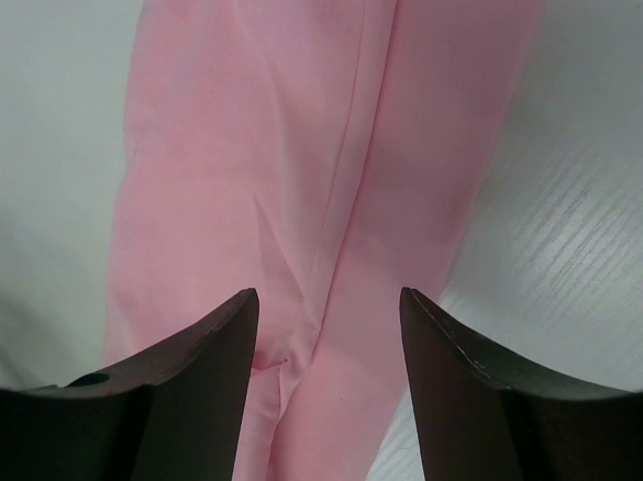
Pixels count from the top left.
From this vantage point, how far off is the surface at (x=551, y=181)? 15.6 centimetres
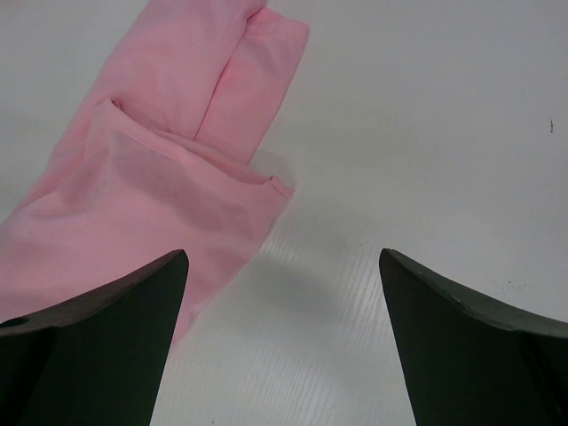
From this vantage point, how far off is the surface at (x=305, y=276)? 30.0 centimetres
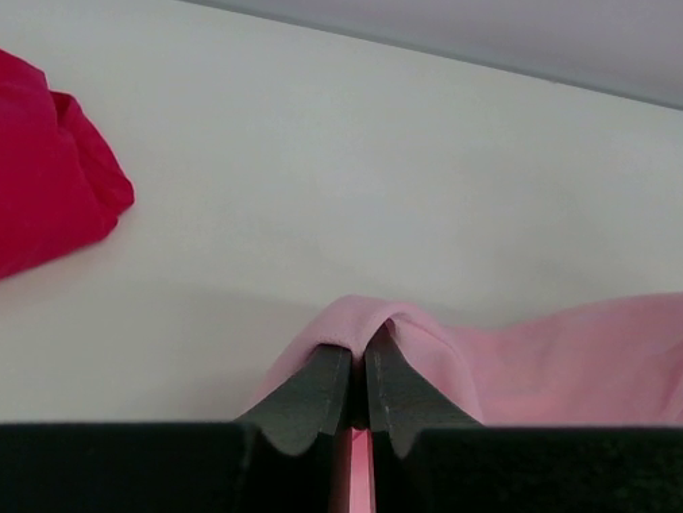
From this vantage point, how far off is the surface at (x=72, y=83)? 45.8 centimetres
